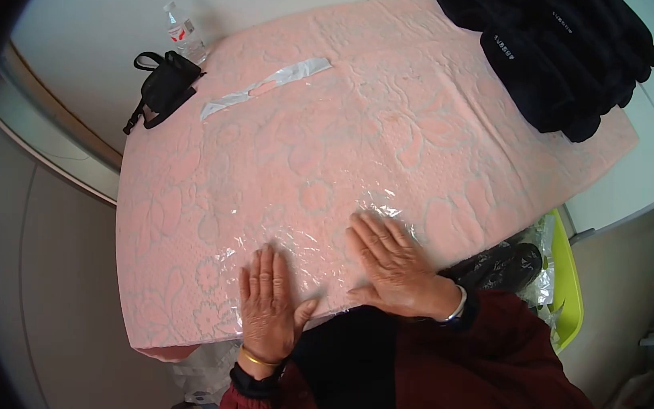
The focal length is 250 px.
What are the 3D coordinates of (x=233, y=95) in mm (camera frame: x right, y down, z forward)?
(-210, -238, 478)

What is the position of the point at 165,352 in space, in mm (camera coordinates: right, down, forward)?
(-357, 315, 376)

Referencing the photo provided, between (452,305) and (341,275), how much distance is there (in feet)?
0.522

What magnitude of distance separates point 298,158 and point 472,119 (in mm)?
336

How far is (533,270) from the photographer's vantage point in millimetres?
471

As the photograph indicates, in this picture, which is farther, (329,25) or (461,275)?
(329,25)

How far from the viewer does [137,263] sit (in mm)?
373

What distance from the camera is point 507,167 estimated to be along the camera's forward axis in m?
0.354

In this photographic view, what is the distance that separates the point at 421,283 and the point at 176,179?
46.4 cm

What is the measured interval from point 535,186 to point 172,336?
0.711 meters

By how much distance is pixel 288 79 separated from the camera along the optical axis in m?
0.470

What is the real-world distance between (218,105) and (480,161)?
0.530 metres

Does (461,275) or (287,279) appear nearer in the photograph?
(287,279)

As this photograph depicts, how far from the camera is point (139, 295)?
35.2 centimetres

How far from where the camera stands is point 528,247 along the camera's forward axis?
48.9cm

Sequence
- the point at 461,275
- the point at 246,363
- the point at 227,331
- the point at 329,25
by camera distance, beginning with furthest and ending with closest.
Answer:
the point at 329,25, the point at 461,275, the point at 227,331, the point at 246,363

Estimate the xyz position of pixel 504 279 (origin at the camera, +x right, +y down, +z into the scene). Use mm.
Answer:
(443, 188, 478)

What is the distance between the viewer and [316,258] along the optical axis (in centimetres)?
34.7

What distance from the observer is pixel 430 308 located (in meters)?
0.273

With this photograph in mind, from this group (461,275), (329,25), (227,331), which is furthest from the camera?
(329,25)

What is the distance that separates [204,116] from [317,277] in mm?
409

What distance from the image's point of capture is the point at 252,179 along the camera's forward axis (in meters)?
0.398
